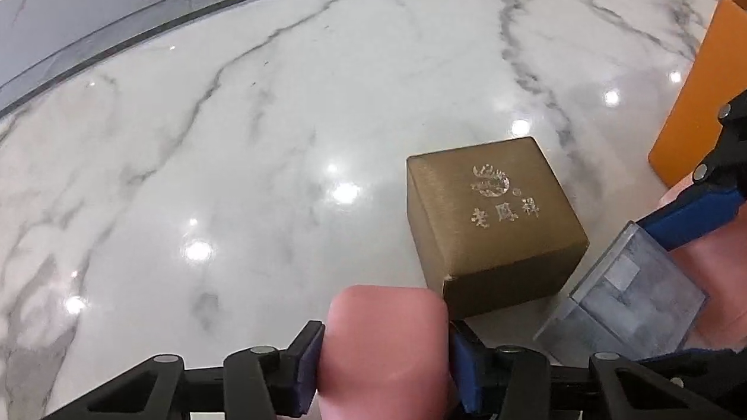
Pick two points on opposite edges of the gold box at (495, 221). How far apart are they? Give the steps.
Real size ~ 6.7 cm
Edge pixels: (475, 145), (517, 304)
Apparent size = sqrt((517 - 475)**2 + (304 - 145)**2) = 164 px
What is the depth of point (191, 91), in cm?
27.7
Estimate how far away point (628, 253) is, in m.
0.143
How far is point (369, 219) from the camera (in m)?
0.213
